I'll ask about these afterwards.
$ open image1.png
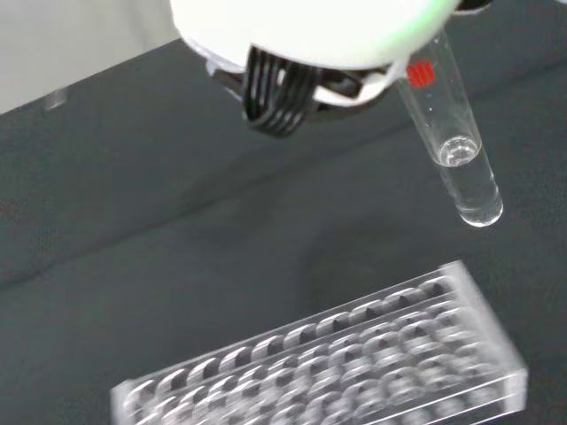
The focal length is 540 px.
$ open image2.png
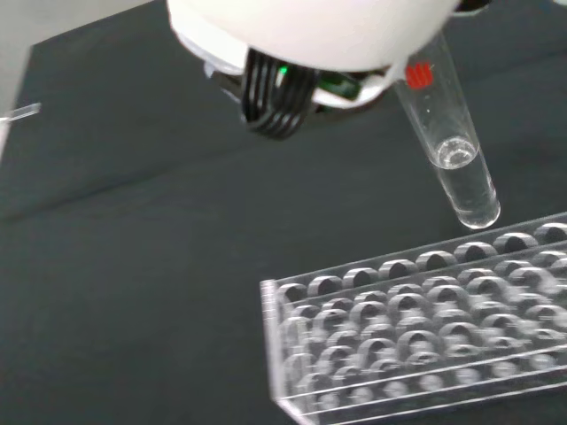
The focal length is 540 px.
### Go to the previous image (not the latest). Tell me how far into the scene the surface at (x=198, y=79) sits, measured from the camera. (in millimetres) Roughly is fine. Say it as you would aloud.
six hundred ninety-two millimetres

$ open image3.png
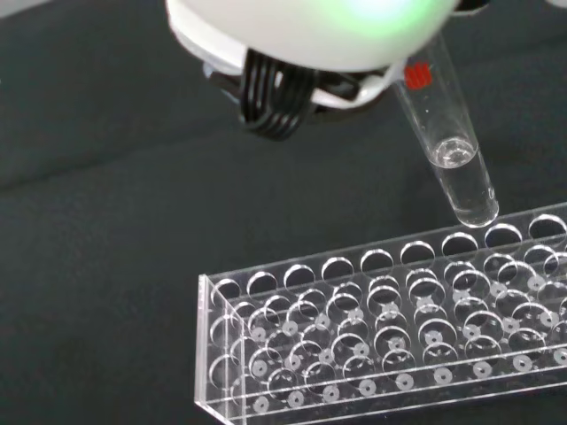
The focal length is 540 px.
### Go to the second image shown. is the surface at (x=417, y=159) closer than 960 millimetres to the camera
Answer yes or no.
yes

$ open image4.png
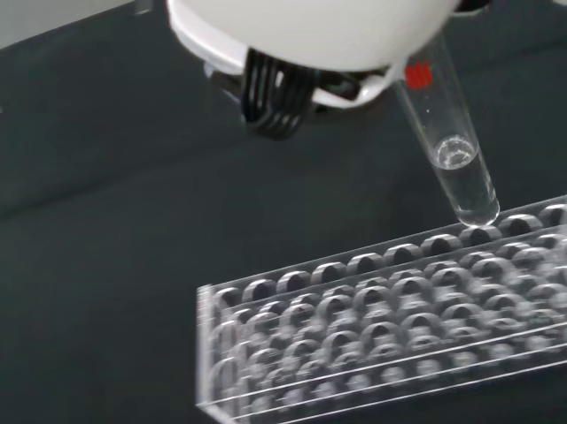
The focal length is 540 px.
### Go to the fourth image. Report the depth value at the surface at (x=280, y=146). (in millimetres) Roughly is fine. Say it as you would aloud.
five hundred twenty-four millimetres

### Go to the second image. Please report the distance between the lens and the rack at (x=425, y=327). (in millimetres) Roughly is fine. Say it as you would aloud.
three hundred seventy-eight millimetres

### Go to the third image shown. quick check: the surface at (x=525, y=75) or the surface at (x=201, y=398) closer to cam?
the surface at (x=201, y=398)

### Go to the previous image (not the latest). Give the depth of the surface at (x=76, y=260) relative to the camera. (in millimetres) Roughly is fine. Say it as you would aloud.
four hundred eighty millimetres

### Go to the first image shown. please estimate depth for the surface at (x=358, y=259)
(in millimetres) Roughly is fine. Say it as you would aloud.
four hundred sixty-four millimetres

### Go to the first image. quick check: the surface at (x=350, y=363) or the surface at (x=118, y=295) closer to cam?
the surface at (x=350, y=363)

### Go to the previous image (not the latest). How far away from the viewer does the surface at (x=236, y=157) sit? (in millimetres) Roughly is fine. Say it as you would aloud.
four hundred ninety-six millimetres

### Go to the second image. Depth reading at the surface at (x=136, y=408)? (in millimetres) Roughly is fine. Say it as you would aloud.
four hundred twenty-two millimetres

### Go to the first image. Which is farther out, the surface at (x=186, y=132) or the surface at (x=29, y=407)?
the surface at (x=186, y=132)

